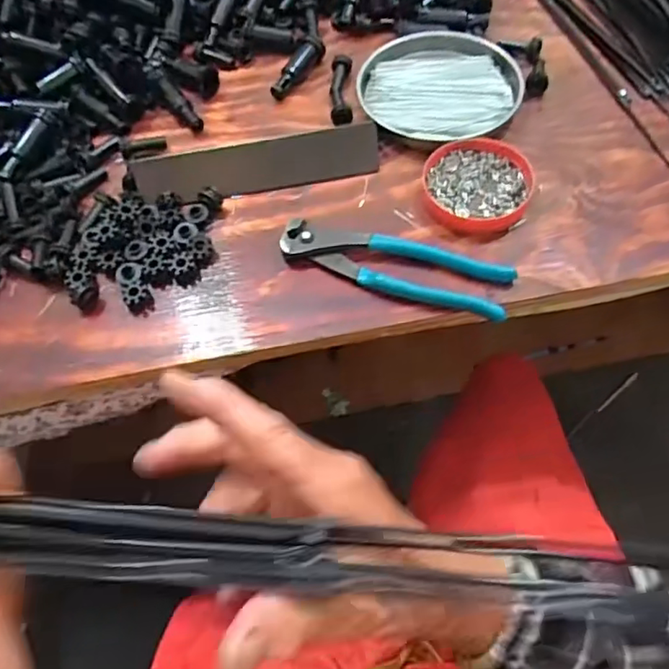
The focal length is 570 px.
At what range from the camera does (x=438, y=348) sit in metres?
1.225

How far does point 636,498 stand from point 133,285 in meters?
1.167

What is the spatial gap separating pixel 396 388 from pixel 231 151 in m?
0.832

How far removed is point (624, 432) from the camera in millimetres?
1234

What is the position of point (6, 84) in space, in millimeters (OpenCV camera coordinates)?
(-274, -209, 480)

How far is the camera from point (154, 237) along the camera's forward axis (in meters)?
0.429

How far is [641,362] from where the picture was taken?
124.3 centimetres

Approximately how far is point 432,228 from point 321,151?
0.382 feet

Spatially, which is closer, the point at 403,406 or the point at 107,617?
the point at 107,617

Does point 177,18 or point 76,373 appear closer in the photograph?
point 76,373

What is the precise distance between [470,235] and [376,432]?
2.782ft

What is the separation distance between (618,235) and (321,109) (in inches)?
10.49

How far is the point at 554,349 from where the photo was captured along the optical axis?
1247mm

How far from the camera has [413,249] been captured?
41.1 cm

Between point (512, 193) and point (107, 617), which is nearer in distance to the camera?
point (512, 193)

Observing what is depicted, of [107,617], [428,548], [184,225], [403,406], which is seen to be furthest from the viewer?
[403,406]

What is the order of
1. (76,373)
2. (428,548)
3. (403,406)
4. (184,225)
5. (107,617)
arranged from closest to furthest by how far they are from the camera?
1. (428,548)
2. (76,373)
3. (184,225)
4. (107,617)
5. (403,406)

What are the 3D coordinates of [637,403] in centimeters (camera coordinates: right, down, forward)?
(64.8, 14.7, 122.8)

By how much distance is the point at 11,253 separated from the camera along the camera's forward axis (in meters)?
0.427

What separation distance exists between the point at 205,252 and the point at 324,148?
0.437ft

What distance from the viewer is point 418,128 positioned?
0.475 meters

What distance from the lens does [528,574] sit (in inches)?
10.57

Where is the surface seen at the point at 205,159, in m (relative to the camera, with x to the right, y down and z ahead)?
(-0.103, -0.140, 0.461)
